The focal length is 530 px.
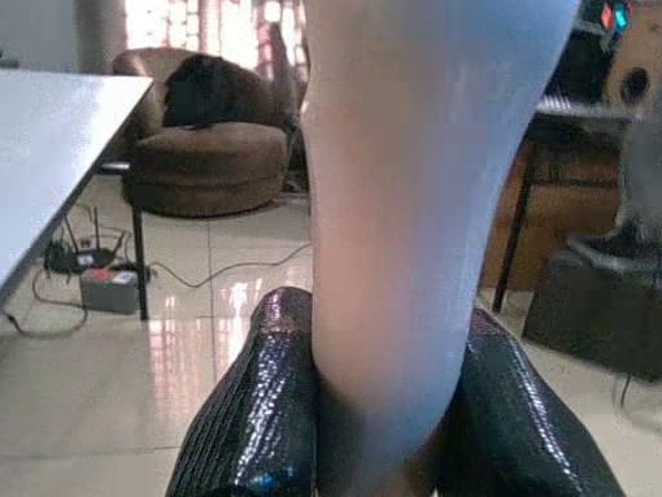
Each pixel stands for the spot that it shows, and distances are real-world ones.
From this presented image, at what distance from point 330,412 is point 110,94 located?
3.501 feet

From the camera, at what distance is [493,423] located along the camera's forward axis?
6.0cm

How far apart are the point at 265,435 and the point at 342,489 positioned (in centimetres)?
2.4

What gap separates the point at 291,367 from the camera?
0.211ft

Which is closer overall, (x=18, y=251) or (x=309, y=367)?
(x=309, y=367)

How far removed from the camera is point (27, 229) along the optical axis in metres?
0.427

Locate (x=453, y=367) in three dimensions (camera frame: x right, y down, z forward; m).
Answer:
(0.015, 0.015, 0.065)

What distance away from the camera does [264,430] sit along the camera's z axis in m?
0.056

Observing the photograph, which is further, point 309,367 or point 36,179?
point 36,179

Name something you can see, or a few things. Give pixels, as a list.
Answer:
- pale broom grip (412,190)

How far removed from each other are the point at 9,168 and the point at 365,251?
2.017 feet

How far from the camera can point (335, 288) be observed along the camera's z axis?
0.202 ft

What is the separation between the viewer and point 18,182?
52.1 centimetres

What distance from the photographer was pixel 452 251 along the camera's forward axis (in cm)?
5.7

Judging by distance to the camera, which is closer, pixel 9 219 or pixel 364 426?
pixel 364 426

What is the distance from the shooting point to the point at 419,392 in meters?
0.063

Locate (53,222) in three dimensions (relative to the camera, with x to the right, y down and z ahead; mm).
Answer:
(-244, -23, 462)
